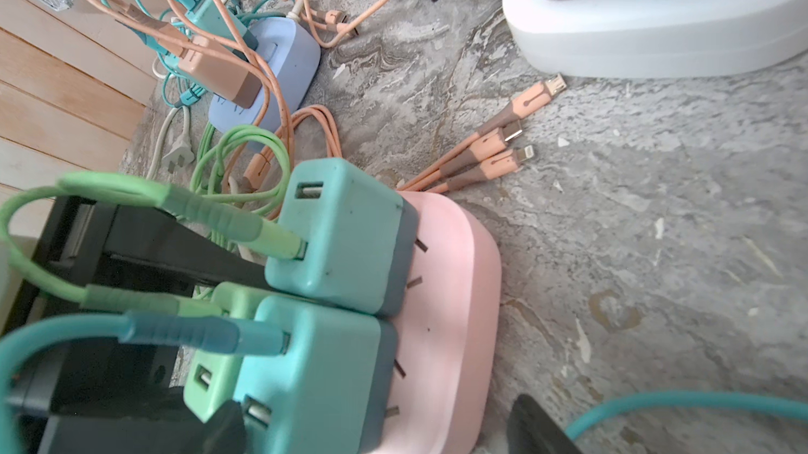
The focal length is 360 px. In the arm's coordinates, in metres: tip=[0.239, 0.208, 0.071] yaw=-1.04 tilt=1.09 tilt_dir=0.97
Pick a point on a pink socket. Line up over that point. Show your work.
Pink socket: pixel (440, 333)
Going straight down, the gripper lands at: (419, 415)
Gap right in the image: about 0.010 m
Gap up in the image: about 0.022 m
Image right, in the arm's axes = (cos(yaw), sin(yaw)) = (cos(-1.04), sin(-1.04)) = (0.506, -0.862)
Image up, in the arm's axes = (-sin(yaw), cos(yaw)) = (0.862, 0.506)
Move = gap right * image right + gap up * image up = 0.010 * (0.506, -0.862) + 0.022 * (0.862, 0.506) = (0.024, 0.003) m
New position = tip + move = (0.239, 0.208) + (0.024, 0.003) = (0.263, 0.211) m
Distance to move = sqrt(0.024^2 + 0.003^2) = 0.024 m
Lined up already (within 0.02 m)? 0.024 >= 0.02, so no
